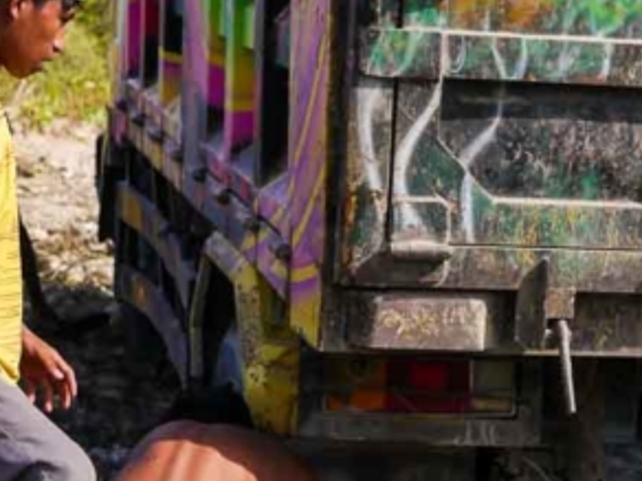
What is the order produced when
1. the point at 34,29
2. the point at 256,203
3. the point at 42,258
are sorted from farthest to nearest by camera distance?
the point at 42,258 > the point at 256,203 > the point at 34,29

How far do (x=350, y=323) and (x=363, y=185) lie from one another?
28cm

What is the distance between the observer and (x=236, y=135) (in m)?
4.96

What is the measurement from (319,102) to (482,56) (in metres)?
0.33

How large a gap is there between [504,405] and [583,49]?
802mm

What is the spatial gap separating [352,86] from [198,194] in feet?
5.21

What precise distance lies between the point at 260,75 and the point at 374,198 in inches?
35.3

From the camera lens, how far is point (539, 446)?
174 inches

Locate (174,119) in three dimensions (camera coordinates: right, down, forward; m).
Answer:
(-0.42, -0.35, 5.80)

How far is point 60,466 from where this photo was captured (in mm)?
3730

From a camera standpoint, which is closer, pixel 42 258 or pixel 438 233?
pixel 438 233

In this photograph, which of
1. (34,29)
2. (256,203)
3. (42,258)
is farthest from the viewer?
(42,258)

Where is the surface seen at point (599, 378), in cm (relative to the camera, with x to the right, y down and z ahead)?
(60, 30, 432)

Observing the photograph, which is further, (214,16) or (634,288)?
(214,16)

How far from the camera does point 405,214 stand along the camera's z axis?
387cm

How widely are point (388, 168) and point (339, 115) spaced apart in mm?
138

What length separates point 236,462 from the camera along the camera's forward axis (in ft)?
14.1

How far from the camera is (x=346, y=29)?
384cm

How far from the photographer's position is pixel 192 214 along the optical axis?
19.5 ft

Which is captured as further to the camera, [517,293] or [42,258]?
[42,258]

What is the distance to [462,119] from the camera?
3.92 metres

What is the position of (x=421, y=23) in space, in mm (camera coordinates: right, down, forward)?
(190, -414, 3845)

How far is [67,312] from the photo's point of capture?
8.07 meters
